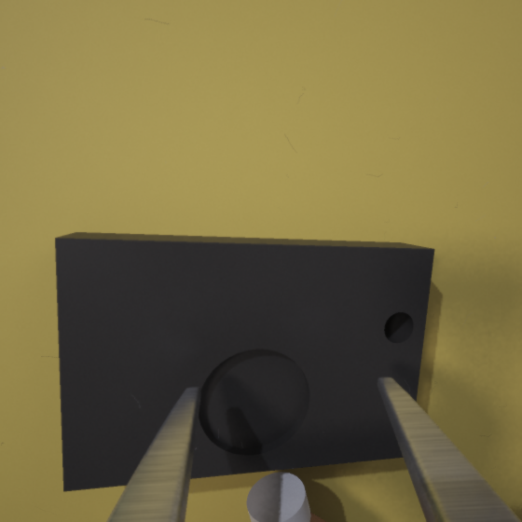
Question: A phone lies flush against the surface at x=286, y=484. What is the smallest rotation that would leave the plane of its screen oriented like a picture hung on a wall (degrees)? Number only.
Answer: 0

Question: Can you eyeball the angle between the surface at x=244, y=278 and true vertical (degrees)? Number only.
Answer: 90

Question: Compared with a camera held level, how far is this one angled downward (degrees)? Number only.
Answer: 75

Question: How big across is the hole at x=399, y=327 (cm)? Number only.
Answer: 1.6

